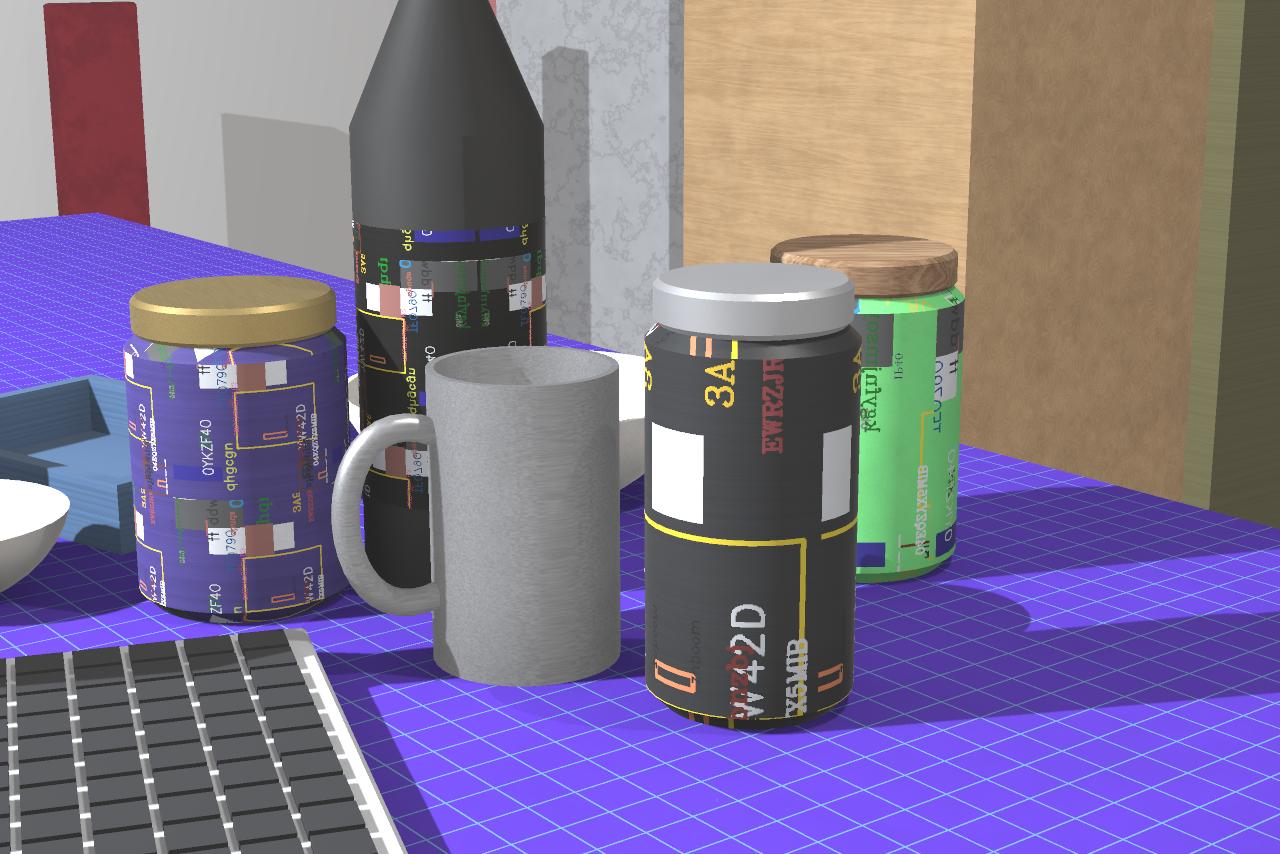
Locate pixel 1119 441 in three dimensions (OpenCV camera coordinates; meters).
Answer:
(0.621, 0.019, 2.552)

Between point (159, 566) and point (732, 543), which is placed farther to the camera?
point (159, 566)

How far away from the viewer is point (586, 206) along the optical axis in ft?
14.52

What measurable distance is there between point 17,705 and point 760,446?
10.01 inches

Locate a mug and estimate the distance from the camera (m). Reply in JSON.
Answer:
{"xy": [507, 513], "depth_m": 0.683}

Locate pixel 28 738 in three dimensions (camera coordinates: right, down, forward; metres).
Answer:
(-0.191, 0.097, 0.614)

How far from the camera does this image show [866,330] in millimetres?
778

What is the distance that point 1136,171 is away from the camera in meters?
2.47

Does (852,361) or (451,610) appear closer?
(852,361)

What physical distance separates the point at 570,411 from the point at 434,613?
3.80 inches

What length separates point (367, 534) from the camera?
2.616 ft

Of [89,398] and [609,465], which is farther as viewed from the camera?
[89,398]

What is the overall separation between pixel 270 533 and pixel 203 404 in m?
0.06

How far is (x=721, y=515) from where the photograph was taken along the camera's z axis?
2.093 ft

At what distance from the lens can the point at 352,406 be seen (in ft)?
2.93

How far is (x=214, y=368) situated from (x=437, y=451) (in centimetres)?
10.0

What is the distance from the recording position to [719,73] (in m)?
2.61

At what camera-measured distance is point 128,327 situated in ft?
4.39
